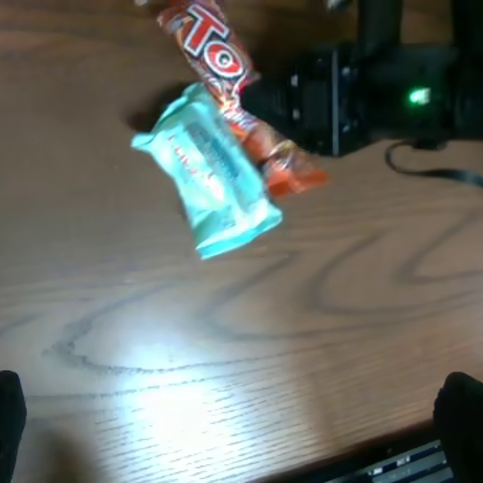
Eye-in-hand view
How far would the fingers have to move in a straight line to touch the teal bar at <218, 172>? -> 23.0 centimeters
